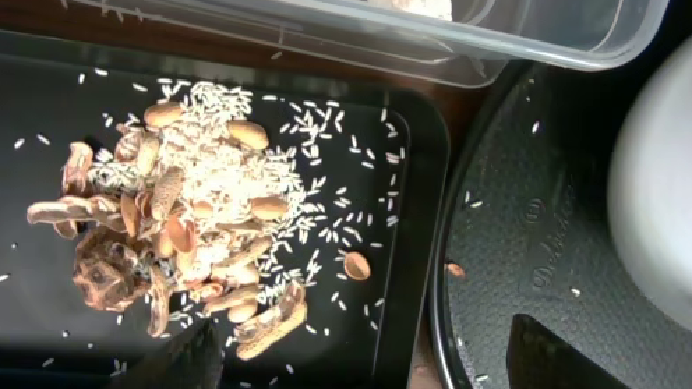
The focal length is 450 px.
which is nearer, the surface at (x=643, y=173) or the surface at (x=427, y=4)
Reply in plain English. Comparing the surface at (x=643, y=173) and the surface at (x=427, y=4), the smaller distance from the camera belongs to the surface at (x=427, y=4).
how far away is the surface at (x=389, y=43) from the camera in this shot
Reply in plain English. The surface at (x=389, y=43) is at a depth of 22.7 cm.
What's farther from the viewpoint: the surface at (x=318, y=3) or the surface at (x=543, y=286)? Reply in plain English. Given the surface at (x=318, y=3) and the surface at (x=543, y=286), the farther one from the lens is the surface at (x=543, y=286).
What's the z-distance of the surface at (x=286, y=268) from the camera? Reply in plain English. Measured from the camera, the surface at (x=286, y=268) is 25.0 cm away.
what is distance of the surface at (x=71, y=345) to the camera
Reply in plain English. Measured from the camera, the surface at (x=71, y=345) is 25.0 cm away.
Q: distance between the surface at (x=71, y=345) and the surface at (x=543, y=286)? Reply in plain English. The surface at (x=71, y=345) and the surface at (x=543, y=286) sit about 26.4 cm from each other.
